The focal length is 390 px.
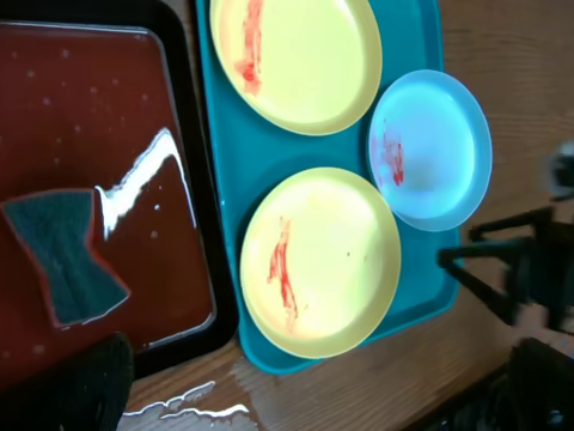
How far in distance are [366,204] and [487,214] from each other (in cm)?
22.4

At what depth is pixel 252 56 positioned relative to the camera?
36.3 centimetres

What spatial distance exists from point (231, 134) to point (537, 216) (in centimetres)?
28.5

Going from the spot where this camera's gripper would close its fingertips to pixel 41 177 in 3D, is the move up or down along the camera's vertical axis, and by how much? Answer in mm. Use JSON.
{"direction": "up", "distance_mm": 61}

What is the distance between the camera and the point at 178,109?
1.093 ft

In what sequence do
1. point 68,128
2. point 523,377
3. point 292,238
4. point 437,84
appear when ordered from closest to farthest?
point 523,377 → point 68,128 → point 292,238 → point 437,84

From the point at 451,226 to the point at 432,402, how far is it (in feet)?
0.73

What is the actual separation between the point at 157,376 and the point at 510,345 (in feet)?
1.62

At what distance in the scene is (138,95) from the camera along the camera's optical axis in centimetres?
32.1

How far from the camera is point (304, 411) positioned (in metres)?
0.39

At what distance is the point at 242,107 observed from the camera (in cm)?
36.1

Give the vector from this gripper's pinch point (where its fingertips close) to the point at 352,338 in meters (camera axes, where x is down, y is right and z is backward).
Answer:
(0.095, 0.061, -0.309)

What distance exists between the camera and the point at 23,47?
0.29 metres

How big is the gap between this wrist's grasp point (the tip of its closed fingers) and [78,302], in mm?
244

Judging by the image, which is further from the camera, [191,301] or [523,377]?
[191,301]

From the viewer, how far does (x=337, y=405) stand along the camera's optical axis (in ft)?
1.35

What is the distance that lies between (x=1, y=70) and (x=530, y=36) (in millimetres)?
680

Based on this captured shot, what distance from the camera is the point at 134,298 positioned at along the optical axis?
31.9 cm

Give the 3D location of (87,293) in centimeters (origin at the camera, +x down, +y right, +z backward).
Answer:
(5.5, -14.0, -28.6)

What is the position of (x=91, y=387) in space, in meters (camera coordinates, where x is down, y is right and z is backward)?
(0.035, -0.039, -0.082)

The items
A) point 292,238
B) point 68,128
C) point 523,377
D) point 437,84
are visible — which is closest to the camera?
point 523,377

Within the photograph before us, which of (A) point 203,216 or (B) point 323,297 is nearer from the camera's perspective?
(A) point 203,216

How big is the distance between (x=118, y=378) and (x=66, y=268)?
8.65 inches

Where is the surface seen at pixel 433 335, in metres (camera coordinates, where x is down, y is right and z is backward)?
(0.152, 0.185, -0.476)

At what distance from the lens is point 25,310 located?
0.29 metres

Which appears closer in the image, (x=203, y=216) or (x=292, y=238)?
(x=203, y=216)

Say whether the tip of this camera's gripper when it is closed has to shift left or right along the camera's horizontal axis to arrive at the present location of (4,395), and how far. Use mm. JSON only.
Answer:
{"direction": "left", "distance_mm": 53}
